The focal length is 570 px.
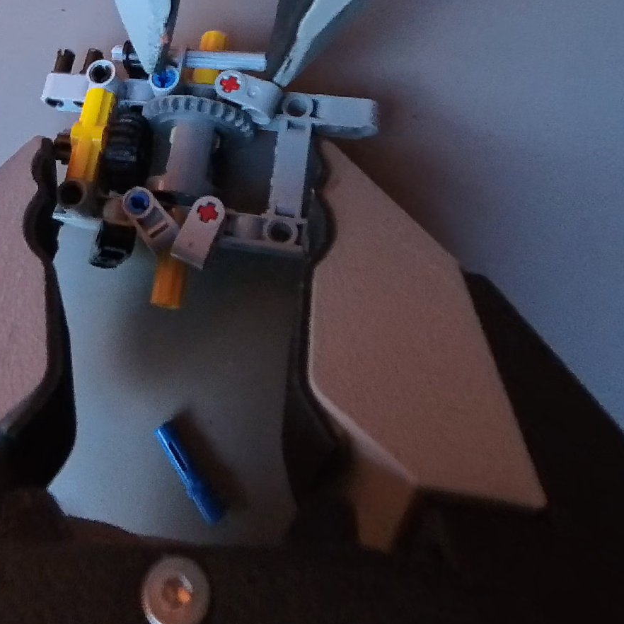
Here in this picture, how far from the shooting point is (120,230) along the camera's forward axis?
0.12 metres

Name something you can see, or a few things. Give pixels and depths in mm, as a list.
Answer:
- pale grey worktop (533, 106): 156 mm
- small grey toy-brick gear assembly (183, 151): 126 mm

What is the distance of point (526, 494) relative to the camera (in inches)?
2.88

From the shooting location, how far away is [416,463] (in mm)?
73

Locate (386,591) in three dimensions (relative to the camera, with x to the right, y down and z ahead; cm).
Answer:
(0.5, 2.3, 5.9)

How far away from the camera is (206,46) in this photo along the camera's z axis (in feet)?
0.44

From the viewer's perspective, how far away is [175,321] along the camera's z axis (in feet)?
0.48

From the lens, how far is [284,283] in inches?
5.87

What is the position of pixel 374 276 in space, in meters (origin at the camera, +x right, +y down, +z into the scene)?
(0.009, -0.006, 0.095)

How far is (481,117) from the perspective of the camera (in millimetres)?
155

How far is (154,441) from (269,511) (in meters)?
0.03

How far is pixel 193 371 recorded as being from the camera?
0.480ft
